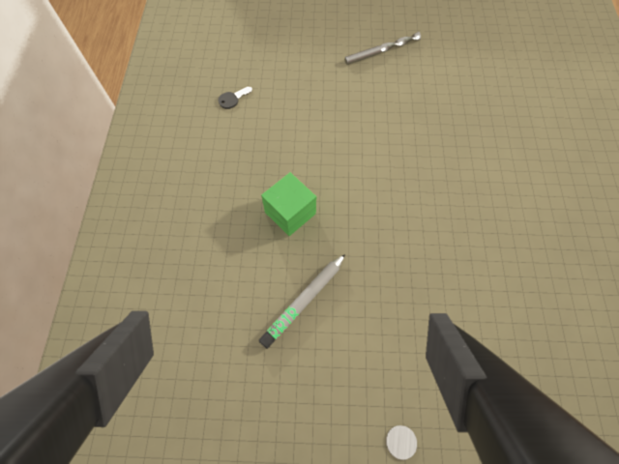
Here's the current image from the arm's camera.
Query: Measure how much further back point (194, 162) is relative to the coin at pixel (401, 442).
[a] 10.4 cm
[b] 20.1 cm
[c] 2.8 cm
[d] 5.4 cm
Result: a
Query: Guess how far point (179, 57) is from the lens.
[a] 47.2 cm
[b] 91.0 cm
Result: a
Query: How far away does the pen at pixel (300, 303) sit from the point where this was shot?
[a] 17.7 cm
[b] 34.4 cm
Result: b
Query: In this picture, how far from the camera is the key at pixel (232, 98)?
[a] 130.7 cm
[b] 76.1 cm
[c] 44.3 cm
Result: c
